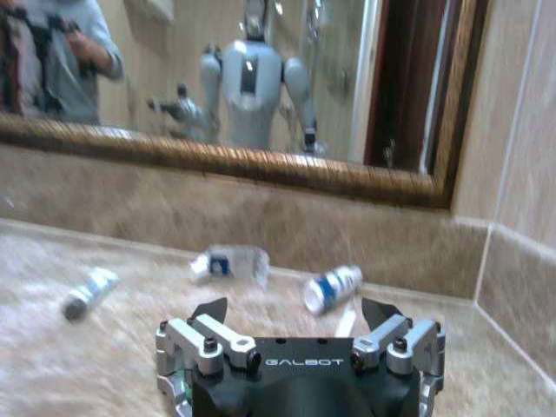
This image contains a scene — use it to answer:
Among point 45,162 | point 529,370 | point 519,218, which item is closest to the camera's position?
point 529,370

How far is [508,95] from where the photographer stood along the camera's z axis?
0.52 meters

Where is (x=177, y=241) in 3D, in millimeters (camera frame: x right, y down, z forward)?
(-217, 43, 600)

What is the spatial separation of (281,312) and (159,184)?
1.072 ft

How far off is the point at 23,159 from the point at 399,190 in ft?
2.57

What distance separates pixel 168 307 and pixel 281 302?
0.588 ft

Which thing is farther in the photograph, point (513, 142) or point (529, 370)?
point (513, 142)

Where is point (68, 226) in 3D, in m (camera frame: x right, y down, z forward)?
(-0.466, 0.020, 0.618)

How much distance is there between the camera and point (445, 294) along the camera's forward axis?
56.1cm

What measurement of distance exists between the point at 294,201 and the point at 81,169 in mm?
455

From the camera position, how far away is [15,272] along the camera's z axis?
1.529 ft

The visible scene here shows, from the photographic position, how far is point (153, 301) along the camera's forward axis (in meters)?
0.45

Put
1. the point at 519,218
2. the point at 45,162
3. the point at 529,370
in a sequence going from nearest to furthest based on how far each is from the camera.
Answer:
1. the point at 529,370
2. the point at 519,218
3. the point at 45,162

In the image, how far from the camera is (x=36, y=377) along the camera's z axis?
0.30 meters

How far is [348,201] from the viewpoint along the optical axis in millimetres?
556

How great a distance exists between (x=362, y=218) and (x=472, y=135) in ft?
0.77

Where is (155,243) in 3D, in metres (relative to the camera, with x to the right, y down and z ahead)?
(-0.268, 0.048, 0.606)

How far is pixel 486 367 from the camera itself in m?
0.40

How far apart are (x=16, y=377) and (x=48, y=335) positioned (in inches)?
2.27

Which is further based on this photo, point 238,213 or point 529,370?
point 238,213

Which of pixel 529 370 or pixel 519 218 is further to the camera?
pixel 519 218

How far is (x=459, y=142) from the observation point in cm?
51.6

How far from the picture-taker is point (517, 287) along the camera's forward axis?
0.46 m
